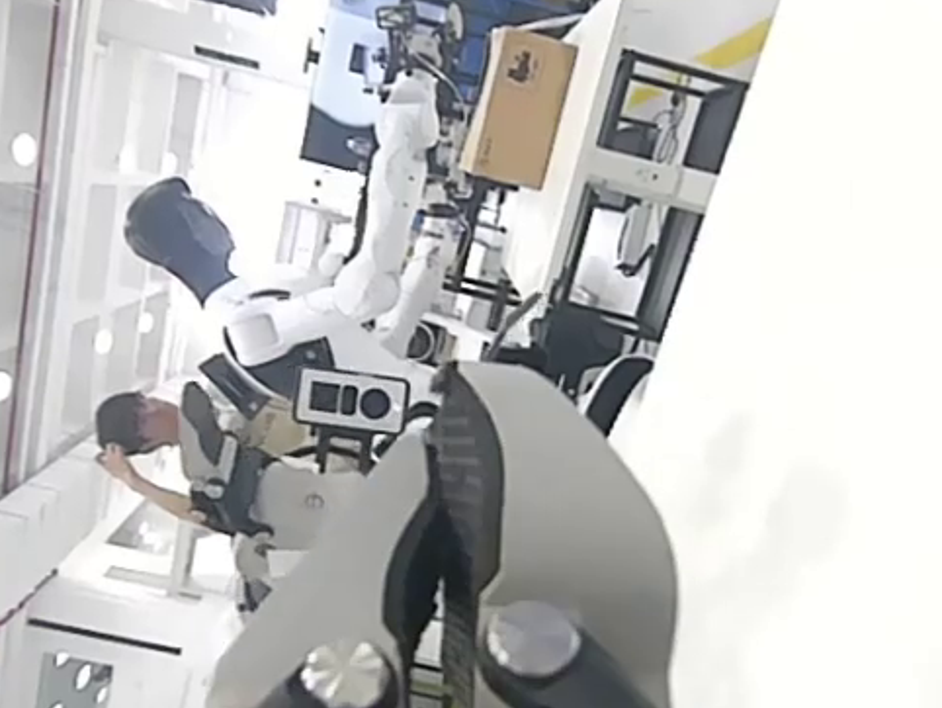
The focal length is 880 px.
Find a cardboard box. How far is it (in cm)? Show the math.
Pixel: (516, 114)
Edge pixels: (502, 183), (537, 32)
Size in pixels = √((537 - 502)² + (183 - 32)²) = 155 px
Actual size ≈ 30.4 cm
Distance from the camera = focal length × actual size / size in pixels = 880 × 30.4 / 155 = 172.6 cm
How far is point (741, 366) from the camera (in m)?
0.53
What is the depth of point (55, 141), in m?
5.01
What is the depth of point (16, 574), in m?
5.29
